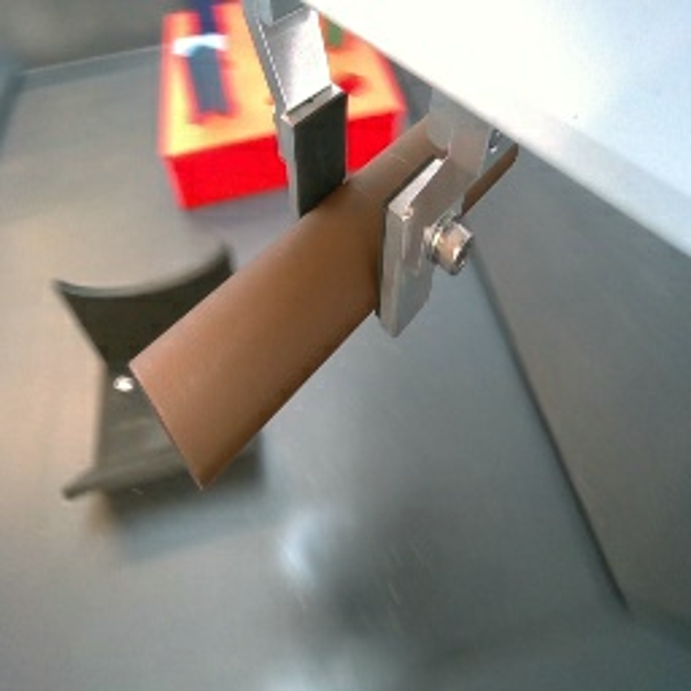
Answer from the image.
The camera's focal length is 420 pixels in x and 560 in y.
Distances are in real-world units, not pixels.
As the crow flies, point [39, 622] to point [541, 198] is 16.6 inches.
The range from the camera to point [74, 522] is 11.4 inches.
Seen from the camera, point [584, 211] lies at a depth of 12.1 inches.
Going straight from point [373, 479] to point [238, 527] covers 3.8 inches.
